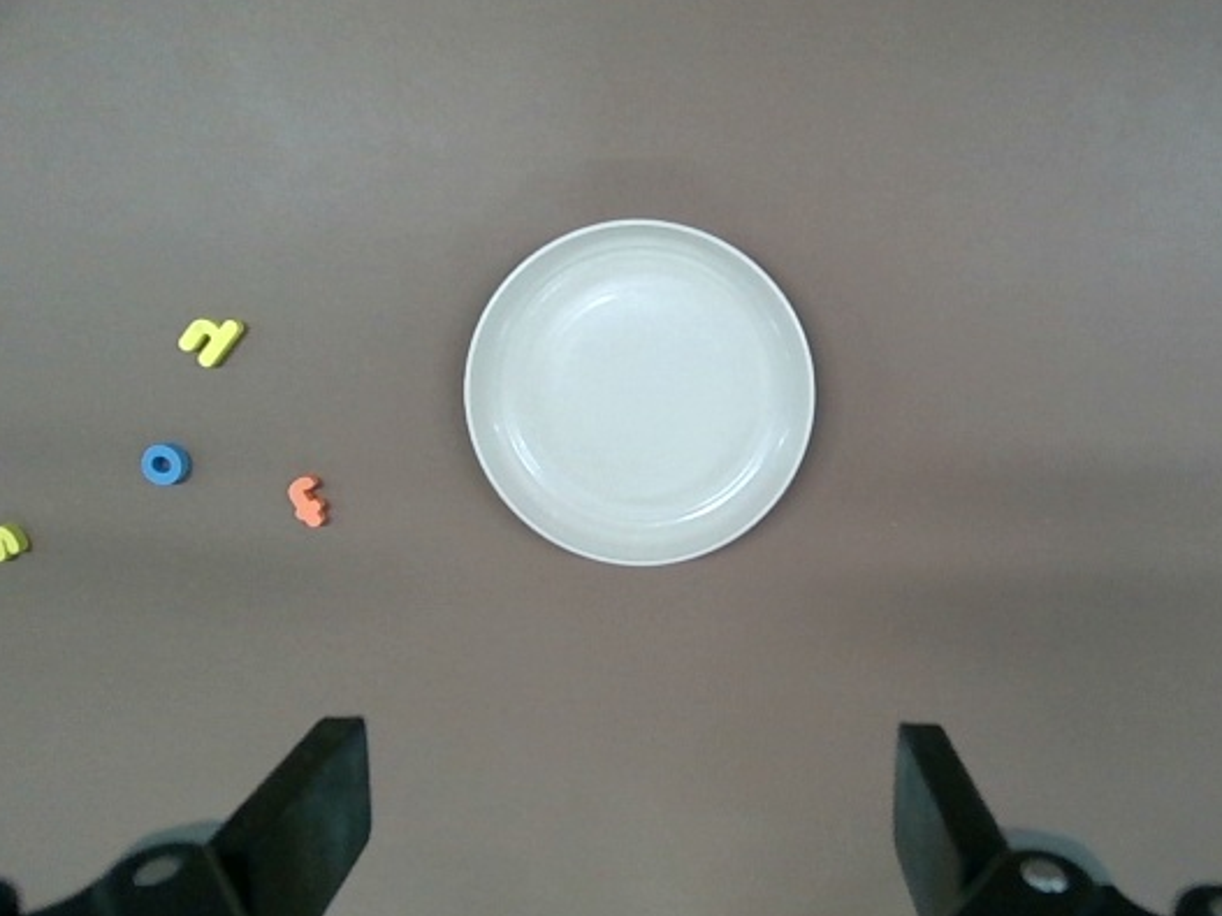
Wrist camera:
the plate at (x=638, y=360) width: 19.9 cm
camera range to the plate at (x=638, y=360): 52.6 cm
